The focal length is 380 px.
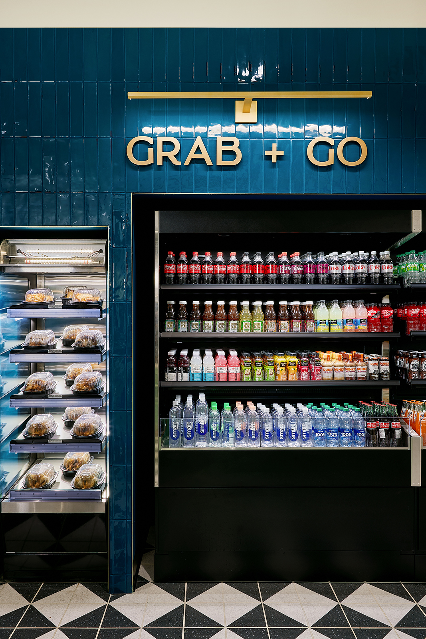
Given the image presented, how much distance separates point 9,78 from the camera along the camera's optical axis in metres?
2.63

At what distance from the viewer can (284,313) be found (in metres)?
3.05

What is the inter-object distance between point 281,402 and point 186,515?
123 centimetres

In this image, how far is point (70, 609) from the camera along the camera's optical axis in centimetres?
249

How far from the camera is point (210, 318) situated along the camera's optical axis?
3.02 meters

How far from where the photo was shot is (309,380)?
288 centimetres

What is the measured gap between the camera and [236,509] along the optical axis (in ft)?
9.01

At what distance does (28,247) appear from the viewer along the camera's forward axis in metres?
2.84

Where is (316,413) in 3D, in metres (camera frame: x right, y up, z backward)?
(0.79, -0.72, -2.90)

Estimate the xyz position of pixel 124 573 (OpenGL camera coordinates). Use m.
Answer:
(-0.62, -1.79, -2.66)

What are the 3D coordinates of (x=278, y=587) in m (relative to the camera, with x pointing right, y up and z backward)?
(0.47, -1.91, -2.70)

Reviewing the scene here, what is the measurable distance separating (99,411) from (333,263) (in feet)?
7.06

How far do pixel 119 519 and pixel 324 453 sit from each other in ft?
5.04

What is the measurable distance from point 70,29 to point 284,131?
1.63 m

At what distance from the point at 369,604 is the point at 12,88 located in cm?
428

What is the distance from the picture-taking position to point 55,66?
2.63 metres

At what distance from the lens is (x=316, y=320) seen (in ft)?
9.98

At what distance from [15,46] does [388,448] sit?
12.8 ft
